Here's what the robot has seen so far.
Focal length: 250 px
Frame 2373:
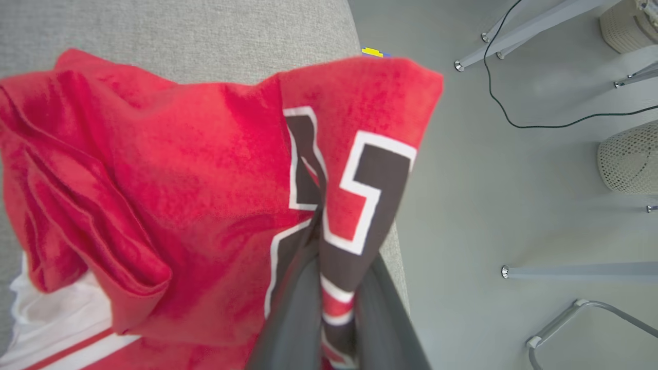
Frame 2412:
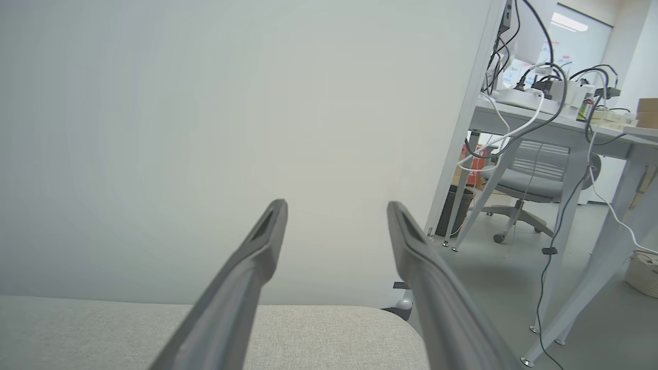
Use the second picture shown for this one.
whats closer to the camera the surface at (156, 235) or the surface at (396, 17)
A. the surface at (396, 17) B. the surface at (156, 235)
A

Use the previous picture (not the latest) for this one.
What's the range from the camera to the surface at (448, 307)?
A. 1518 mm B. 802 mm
B

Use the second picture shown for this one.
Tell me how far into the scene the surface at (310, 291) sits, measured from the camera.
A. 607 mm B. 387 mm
A

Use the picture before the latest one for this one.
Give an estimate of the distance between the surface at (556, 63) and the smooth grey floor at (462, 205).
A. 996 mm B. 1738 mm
A

